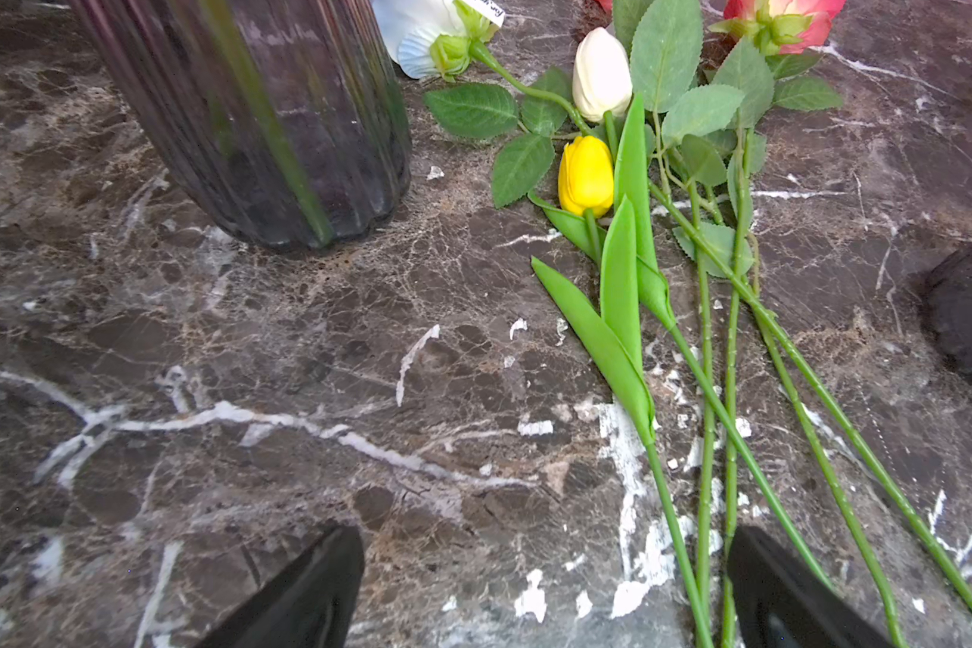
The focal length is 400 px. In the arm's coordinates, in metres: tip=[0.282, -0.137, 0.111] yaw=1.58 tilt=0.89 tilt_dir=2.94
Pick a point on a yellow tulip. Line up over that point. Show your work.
Yellow tulip: at (586, 163)
Going straight down, the gripper lands at: (488, 522)
Offset right in the picture ≈ 0.043 m
Offset up in the picture ≈ 0.178 m
Picture right, in the arm's axes = (cos(yaw), sin(yaw)) = (cos(1.58), sin(1.58)) = (-0.009, 1.000)
Picture up, in the arm's axes = (-sin(yaw), cos(yaw)) = (-1.000, -0.009)
Move = offset right · picture right + offset up · picture up = 0.043 · (-0.009, 1.000) + 0.178 · (-1.000, -0.009) = (-0.178, 0.041) m
Target = tip + move = (0.282, -0.137) + (-0.178, 0.041) = (0.104, -0.096) m
Distance to move = √((-0.178)² + 0.041²) = 0.183 m
Lined up to begin with (within 0.02 m)? 0.183 ≥ 0.02, so no
